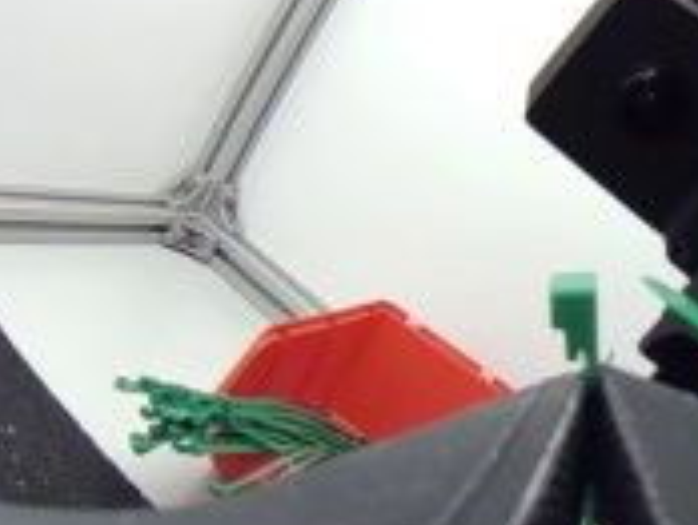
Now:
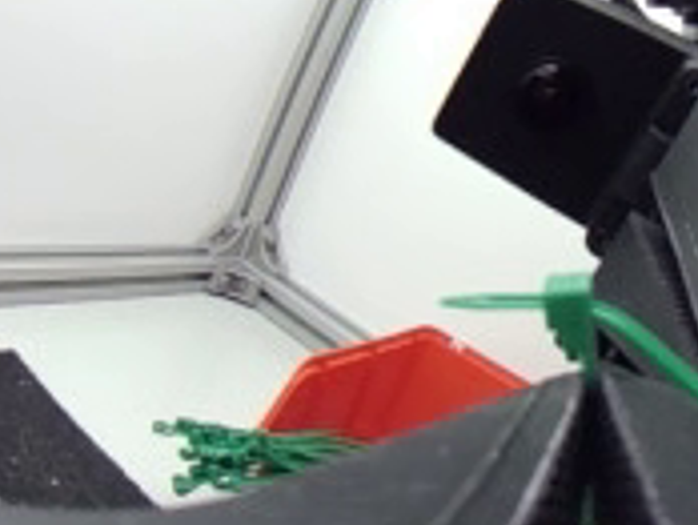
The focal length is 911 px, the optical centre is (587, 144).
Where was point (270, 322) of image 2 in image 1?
[224, 281]
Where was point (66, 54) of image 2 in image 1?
out of view
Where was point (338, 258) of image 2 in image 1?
[297, 223]
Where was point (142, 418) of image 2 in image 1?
[102, 372]
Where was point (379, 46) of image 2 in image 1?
[358, 15]
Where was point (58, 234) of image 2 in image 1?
[22, 174]
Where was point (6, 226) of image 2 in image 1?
out of view
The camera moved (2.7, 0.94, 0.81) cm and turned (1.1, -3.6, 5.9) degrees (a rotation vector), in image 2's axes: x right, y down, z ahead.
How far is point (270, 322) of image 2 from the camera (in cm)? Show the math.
Match in image 1: (224, 281)
Lens distortion: too large to triangulate
Depth ≈ 91.8 cm
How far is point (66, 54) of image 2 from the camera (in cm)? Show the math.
Match in image 1: out of view, so can't triangulate
Depth ≈ 68.0 cm
